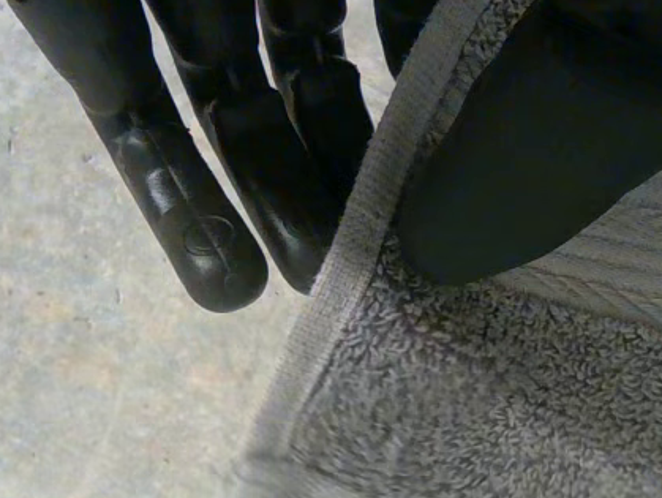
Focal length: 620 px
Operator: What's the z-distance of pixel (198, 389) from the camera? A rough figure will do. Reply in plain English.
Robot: I'd say 52 centimetres.
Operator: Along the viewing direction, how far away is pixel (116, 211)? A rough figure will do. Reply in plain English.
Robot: 51 centimetres or so.
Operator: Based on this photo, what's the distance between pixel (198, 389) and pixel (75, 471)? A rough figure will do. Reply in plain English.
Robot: It comes to 11 centimetres.
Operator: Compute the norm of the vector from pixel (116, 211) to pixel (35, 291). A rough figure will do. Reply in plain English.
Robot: Approximately 8 centimetres.
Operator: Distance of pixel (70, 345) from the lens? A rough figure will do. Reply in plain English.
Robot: It's roughly 49 centimetres from the lens.
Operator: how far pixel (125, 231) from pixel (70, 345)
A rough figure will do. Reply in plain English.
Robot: Around 10 centimetres.
